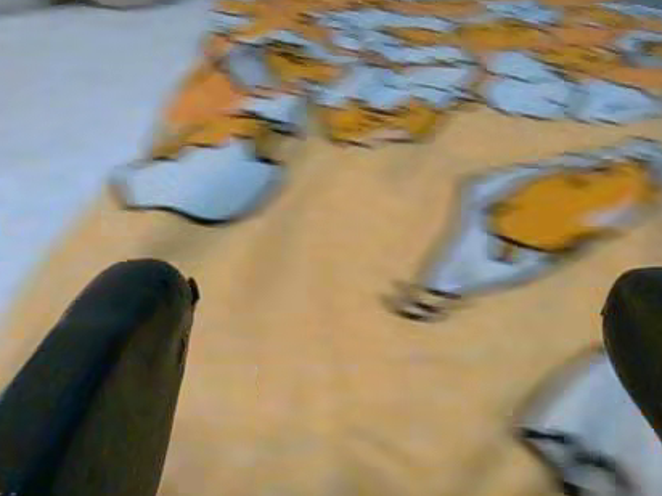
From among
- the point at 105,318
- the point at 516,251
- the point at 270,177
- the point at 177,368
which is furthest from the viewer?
the point at 270,177

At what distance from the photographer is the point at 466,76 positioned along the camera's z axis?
763 millimetres

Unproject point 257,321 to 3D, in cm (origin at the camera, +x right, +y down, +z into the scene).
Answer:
(-4.1, 4.2, 36.6)

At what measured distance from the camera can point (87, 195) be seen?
0.529 metres

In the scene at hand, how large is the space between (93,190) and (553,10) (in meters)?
0.863

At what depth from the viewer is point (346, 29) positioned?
957mm

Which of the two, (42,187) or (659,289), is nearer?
(659,289)

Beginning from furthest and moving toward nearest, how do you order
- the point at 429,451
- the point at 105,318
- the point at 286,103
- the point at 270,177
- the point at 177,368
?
1. the point at 286,103
2. the point at 270,177
3. the point at 429,451
4. the point at 177,368
5. the point at 105,318

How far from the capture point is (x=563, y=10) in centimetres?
107.1

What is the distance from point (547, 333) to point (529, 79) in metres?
0.473

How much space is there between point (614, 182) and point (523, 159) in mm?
82

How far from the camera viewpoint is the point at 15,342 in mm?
368

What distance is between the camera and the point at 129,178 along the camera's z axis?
1.631 feet

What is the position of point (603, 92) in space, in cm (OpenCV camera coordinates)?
(30.0, -17.2, 69.7)

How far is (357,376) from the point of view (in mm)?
333

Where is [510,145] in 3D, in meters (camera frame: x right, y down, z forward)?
(0.162, -0.093, 0.580)

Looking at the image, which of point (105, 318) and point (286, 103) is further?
point (286, 103)

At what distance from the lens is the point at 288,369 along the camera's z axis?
33.8 centimetres

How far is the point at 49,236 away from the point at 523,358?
34.0 centimetres

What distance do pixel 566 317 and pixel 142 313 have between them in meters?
0.326

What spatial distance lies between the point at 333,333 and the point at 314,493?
8.9cm

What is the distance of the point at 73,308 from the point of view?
0.082 m

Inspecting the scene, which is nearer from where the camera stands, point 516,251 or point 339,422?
point 339,422
